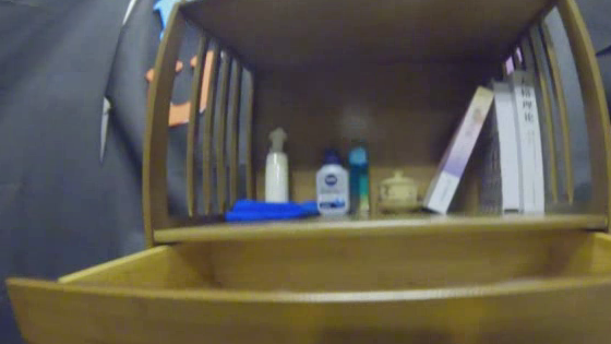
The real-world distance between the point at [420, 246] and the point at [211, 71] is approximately 49 centimetres.
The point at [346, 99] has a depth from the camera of 73 centimetres.
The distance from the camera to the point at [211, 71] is 59 centimetres.
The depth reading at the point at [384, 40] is 61 centimetres.
